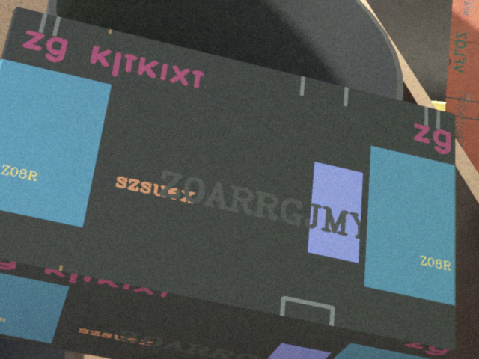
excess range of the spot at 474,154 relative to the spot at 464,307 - 18.4cm
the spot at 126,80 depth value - 33.5cm
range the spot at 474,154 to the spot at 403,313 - 30.5cm
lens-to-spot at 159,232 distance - 31.2cm
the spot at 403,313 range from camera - 32.1cm
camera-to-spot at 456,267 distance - 43.4cm
